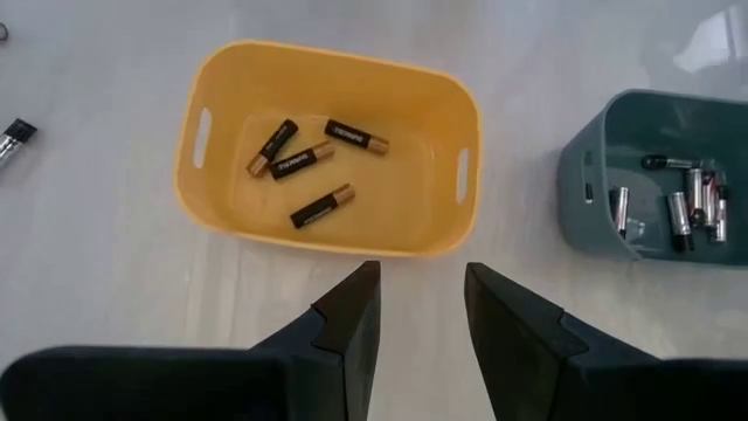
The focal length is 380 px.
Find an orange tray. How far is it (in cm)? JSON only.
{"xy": [333, 82], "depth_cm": 22.5}
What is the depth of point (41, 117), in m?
0.236
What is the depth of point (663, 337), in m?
0.262
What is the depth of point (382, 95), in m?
0.232
